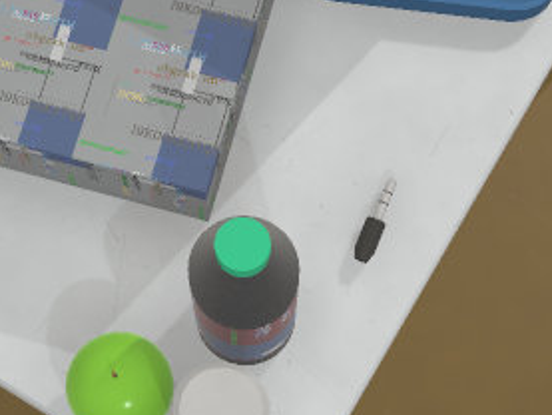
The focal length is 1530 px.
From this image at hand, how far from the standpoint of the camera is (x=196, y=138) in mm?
954

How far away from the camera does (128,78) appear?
38.02 inches

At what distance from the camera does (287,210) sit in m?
1.007

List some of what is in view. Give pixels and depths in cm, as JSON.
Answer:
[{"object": "box", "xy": [128, 24], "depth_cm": 97.7}, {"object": "bottle", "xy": [244, 288], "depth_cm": 84.3}]

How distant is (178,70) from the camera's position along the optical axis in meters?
0.968

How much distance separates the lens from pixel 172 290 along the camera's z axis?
3.249ft

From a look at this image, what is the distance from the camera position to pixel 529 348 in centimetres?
185.1
